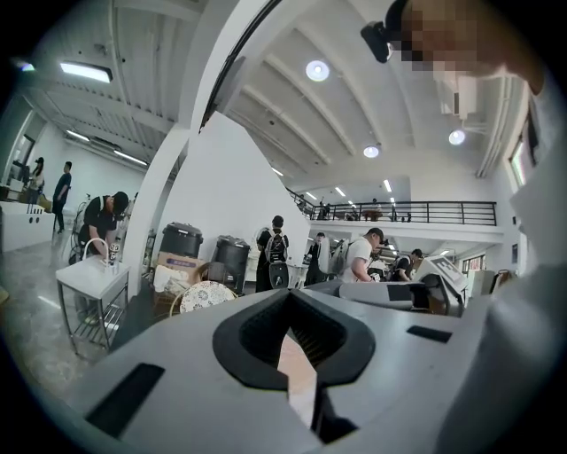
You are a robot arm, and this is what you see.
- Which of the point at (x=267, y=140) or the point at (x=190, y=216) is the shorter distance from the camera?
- It looks like the point at (x=190, y=216) is nearer.
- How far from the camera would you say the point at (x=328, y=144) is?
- The camera is 5.61 meters from the point at (x=328, y=144).
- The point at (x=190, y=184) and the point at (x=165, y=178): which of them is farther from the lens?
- The point at (x=190, y=184) is the farther one.
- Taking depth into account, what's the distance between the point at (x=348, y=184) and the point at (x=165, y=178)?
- I'd say 6.51 meters.
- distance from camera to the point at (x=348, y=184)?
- 5.82 meters, roughly.
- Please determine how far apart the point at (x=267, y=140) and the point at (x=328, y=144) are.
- Best guess: 2.92 meters.
